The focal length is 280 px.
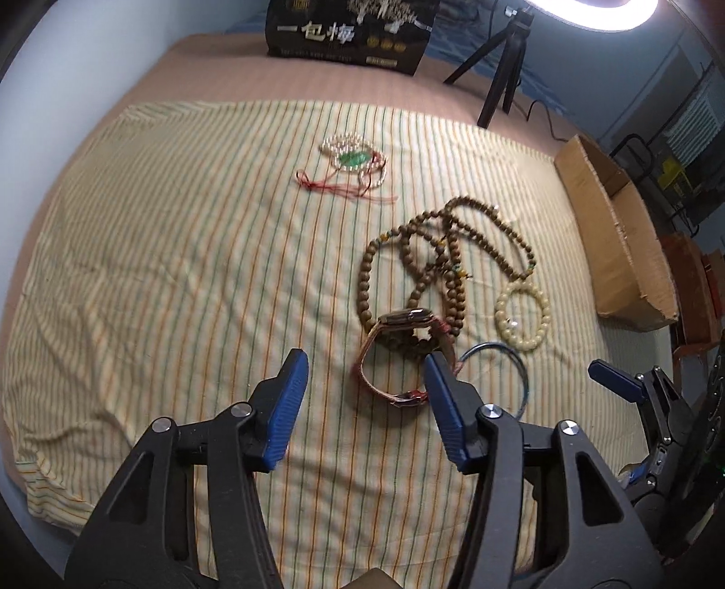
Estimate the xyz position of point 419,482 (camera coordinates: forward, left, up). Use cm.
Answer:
(14.2, -3.5, -12.4)

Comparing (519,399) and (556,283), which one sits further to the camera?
(556,283)

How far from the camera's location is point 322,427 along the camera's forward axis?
0.480 feet

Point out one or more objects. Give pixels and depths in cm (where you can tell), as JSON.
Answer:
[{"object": "thin blue bangle", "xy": [503, 376]}, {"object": "cream bead bracelet", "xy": [523, 317]}, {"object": "long brown bead necklace", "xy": [434, 253]}, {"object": "black tripod", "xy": [507, 66], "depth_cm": 24.9}, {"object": "black printed bag", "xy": [349, 32]}, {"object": "striped cloth", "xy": [181, 253], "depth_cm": 16.6}]

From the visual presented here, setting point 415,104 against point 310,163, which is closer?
point 310,163

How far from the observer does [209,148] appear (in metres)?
0.203

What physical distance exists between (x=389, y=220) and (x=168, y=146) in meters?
0.226

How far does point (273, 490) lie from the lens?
126mm

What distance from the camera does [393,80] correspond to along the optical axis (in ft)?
1.048

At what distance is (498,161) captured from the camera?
0.907ft

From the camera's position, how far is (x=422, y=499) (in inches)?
5.36

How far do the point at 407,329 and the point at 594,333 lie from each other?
0.701 ft

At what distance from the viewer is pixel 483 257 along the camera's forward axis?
0.213 metres

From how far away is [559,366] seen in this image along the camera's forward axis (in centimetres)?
19.0

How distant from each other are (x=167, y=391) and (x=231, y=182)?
161 millimetres

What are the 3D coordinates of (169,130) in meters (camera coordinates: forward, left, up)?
(0.204, 0.201, 0.161)

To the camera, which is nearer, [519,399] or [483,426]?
[483,426]

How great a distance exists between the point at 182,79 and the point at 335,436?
0.462 meters
